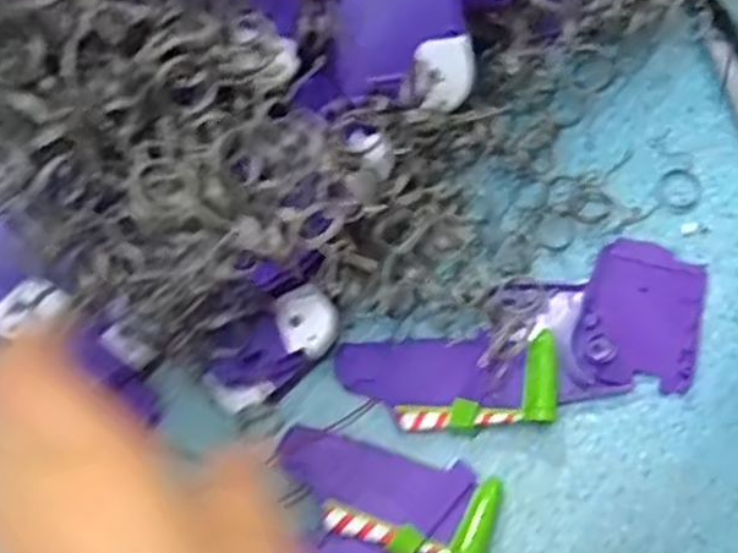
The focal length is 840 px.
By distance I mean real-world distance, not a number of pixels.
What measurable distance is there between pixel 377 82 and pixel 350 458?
0.483 feet

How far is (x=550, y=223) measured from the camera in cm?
36.4

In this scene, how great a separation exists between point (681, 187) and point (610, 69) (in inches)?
2.51

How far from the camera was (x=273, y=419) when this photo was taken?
1.139ft

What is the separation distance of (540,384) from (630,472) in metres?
0.052

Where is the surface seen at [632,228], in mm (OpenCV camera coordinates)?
(113, -20, 352)

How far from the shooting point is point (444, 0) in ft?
1.076

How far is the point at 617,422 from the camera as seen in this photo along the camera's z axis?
32.8 centimetres

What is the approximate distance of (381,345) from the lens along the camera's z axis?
34.9 cm

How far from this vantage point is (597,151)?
36.7cm

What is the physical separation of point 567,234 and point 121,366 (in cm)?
19.3

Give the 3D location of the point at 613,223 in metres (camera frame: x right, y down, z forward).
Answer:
(0.105, -0.022, 0.354)

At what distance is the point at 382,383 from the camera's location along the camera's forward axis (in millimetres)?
343

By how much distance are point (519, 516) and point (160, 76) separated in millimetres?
205

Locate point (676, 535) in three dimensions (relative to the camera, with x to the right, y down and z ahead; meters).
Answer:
(0.121, 0.102, 0.311)

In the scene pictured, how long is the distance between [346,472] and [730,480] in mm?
154

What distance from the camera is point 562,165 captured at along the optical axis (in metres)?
0.366

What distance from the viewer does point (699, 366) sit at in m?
0.331
